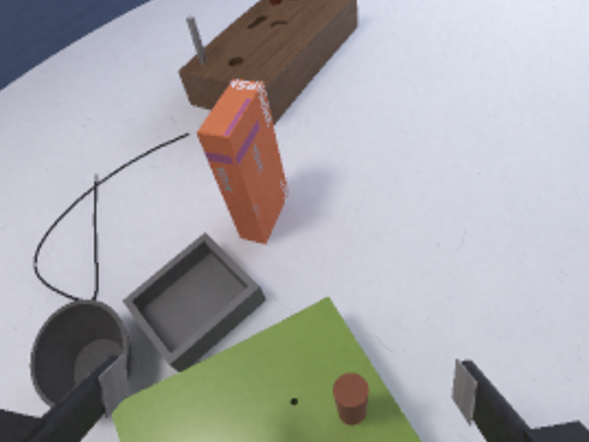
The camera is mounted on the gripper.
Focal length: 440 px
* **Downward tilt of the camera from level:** 55 deg
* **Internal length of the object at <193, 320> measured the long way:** 0.07 metres
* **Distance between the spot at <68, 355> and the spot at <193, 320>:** 0.11 metres
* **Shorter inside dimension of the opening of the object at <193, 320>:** 0.05 metres
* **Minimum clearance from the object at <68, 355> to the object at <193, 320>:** 0.01 metres
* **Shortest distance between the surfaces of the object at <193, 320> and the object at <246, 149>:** 0.02 metres
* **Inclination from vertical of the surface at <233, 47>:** 89 deg
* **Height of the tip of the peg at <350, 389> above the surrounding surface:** 0.06 metres
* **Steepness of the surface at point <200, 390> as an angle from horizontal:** 0 deg
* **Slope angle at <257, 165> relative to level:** 90 deg
